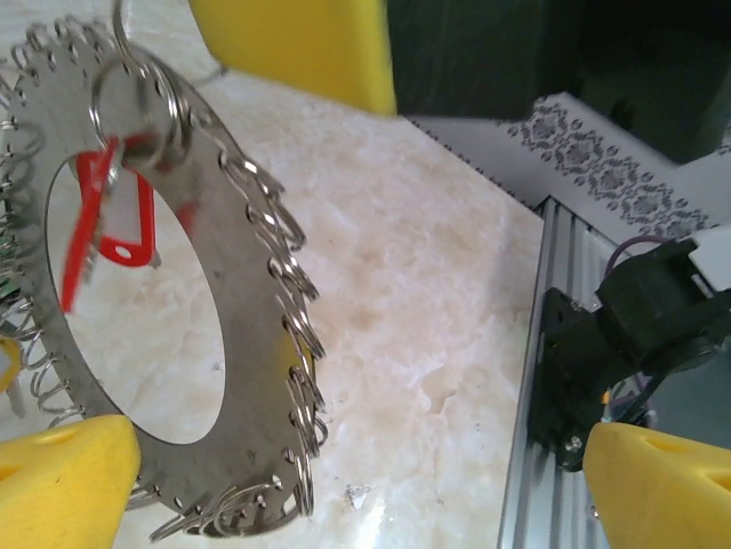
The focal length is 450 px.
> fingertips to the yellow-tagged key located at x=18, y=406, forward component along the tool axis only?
~10.0 cm
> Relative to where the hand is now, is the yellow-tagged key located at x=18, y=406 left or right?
Left
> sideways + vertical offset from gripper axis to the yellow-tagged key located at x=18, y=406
Left by 17.0 cm / down by 8.2 cm
